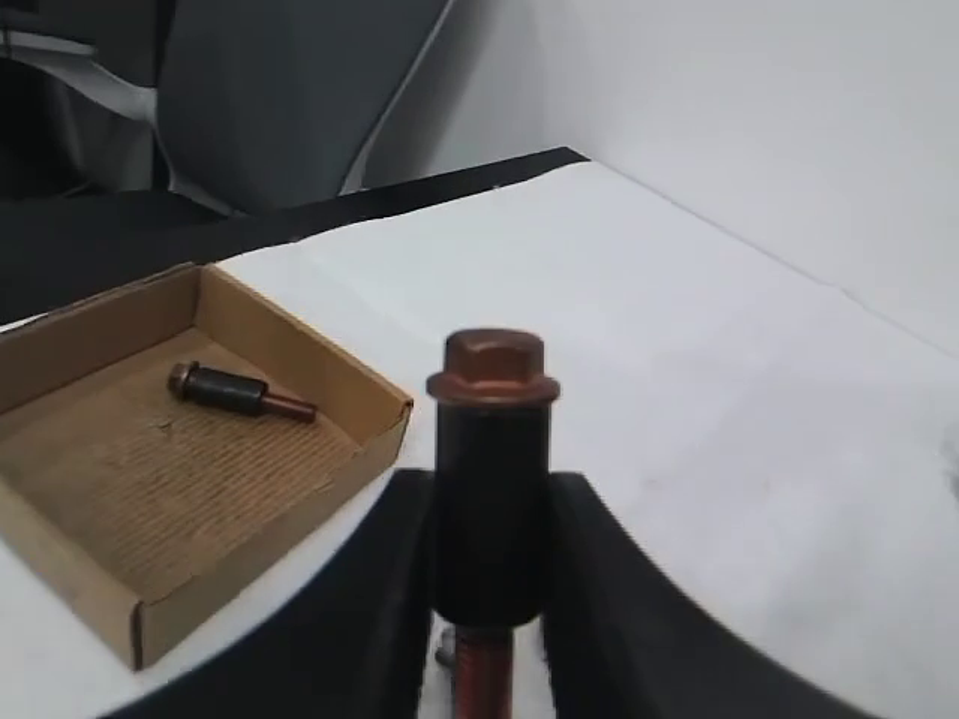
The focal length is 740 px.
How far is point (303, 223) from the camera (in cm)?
53.6
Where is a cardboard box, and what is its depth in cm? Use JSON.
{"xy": [90, 589], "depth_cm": 25.9}
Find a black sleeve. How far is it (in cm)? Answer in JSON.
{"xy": [493, 451], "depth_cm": 10.7}
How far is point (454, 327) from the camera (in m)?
0.476
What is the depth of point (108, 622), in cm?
26.1
